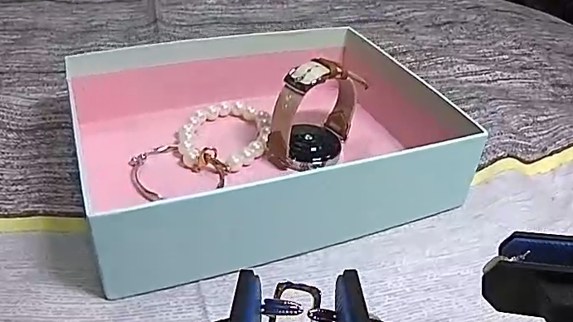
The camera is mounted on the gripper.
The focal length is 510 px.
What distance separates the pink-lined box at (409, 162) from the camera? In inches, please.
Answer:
9.2 in.
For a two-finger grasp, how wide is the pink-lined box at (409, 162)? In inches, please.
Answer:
8.4 in.
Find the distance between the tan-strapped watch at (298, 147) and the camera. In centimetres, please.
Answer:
29.8 cm.
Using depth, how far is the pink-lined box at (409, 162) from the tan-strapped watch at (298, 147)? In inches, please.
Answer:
3.2 in.
